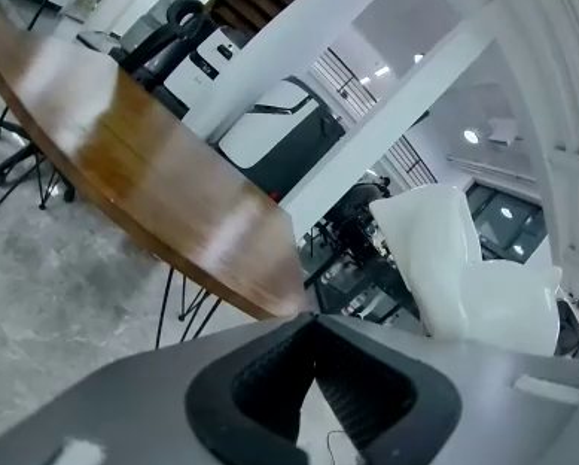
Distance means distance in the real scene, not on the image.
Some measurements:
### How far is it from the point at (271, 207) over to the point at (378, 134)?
81.3 centimetres.

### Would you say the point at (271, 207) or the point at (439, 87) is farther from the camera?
The point at (439, 87).

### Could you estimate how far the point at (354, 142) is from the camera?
116.4 centimetres.

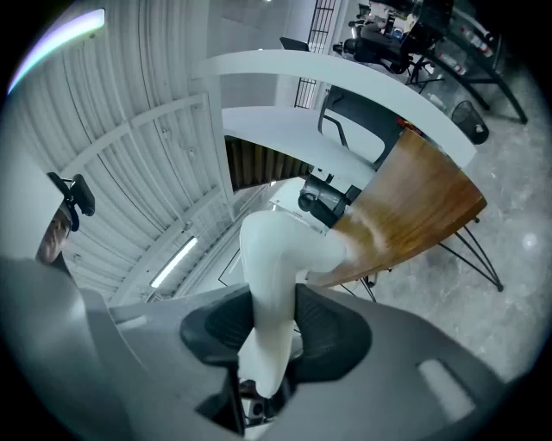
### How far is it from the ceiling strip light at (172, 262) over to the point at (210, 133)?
213.3 centimetres.

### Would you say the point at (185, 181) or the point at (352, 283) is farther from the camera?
The point at (185, 181).

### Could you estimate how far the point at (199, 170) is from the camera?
193.5 centimetres.

